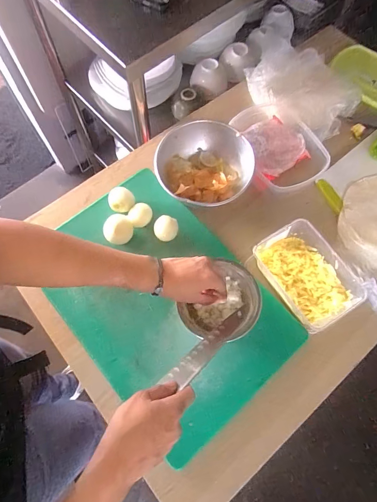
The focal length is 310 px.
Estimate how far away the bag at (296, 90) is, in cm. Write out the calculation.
Edge pixels: (248, 68), (332, 135)
True span ≈ 24.2 cm
Span in pixels = √((332 - 248)² + (135 - 68)²) = 107 px
Distance from the camera = focal length × true span / span in pixels = 310 × 24.2 / 107 = 70.1 cm
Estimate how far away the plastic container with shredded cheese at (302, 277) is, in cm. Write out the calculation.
Edge pixels: (276, 231), (341, 317)
True span ≈ 18.9 cm
Span in pixels = √((341 - 276)² + (317 - 231)²) = 108 px
Distance from the camera = focal length × true span / span in pixels = 310 × 18.9 / 108 = 54.2 cm
